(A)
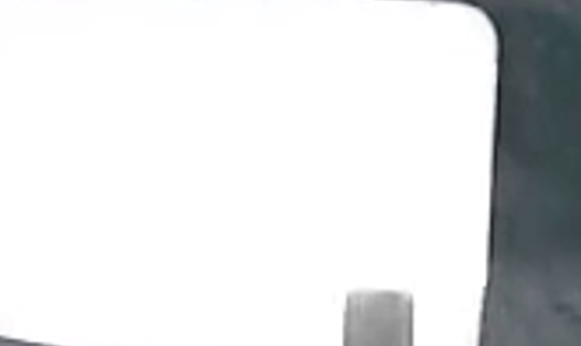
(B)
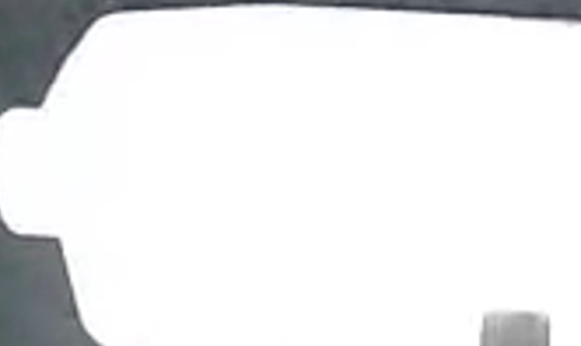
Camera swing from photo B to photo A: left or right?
right
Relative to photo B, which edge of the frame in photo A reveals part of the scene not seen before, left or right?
right
